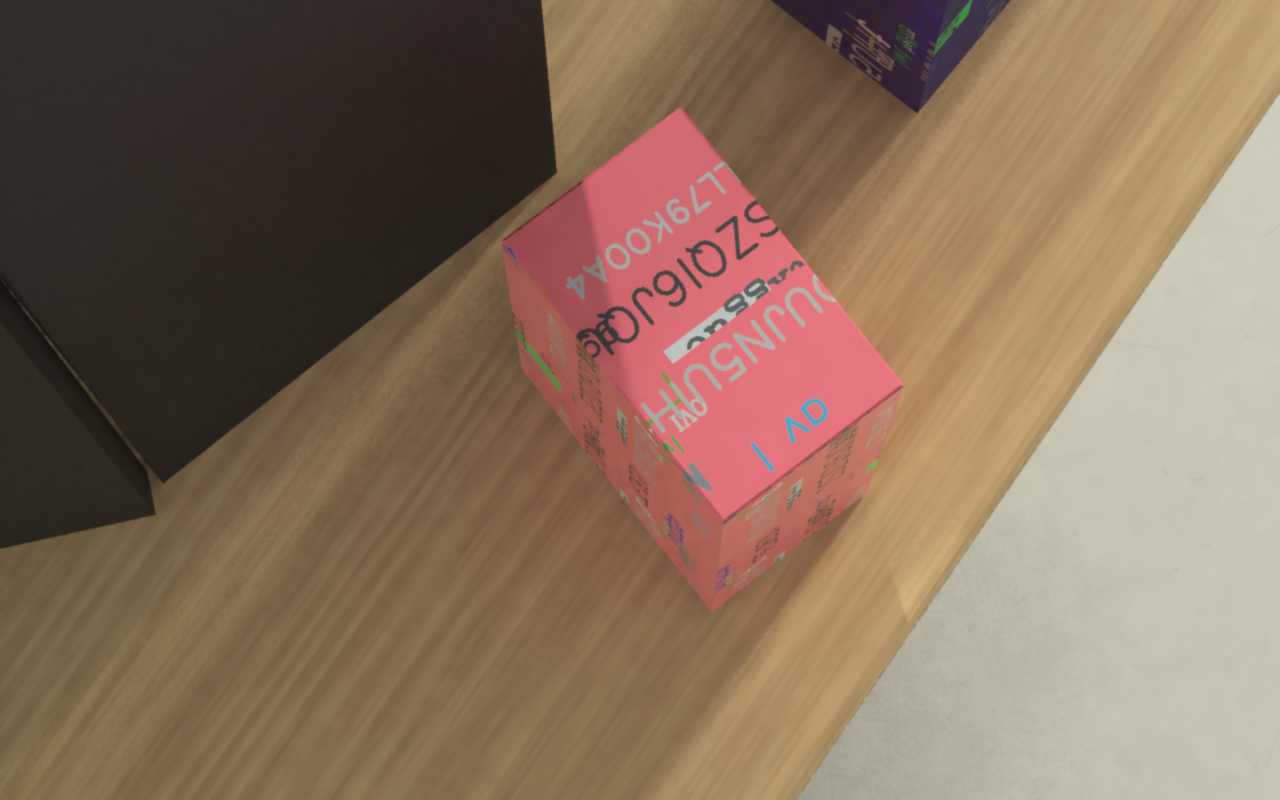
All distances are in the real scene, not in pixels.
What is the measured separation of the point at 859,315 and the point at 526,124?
0.440 ft

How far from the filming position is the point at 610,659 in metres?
1.103

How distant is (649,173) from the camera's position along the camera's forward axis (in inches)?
37.80

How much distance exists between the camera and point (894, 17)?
3.508ft

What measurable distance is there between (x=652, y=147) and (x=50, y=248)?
0.186 metres

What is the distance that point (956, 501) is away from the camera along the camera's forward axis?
111.3cm

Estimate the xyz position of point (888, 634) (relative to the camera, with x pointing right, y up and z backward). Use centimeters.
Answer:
(7.6, -7.2, -110.5)

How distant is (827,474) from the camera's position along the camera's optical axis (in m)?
1.003

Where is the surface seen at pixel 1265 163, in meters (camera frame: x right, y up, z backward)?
(0.359, 0.136, -2.065)

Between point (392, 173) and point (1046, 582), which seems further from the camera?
point (1046, 582)

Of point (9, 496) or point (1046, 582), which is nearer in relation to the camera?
point (9, 496)

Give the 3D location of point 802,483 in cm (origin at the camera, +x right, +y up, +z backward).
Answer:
(4.4, -2.3, -98.2)

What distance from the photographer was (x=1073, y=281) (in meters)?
1.127

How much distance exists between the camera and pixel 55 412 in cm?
94.4

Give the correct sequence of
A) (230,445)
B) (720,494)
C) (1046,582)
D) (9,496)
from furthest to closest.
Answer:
(1046,582) > (230,445) > (9,496) > (720,494)

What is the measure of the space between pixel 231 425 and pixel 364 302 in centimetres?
5.8

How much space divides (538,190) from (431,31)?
222mm

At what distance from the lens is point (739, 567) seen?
3.455 ft

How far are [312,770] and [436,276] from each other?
15.9 centimetres

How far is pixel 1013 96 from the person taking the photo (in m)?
1.138

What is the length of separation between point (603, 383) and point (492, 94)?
0.308ft

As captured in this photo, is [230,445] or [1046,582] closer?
[230,445]

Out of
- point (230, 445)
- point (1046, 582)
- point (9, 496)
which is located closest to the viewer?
point (9, 496)
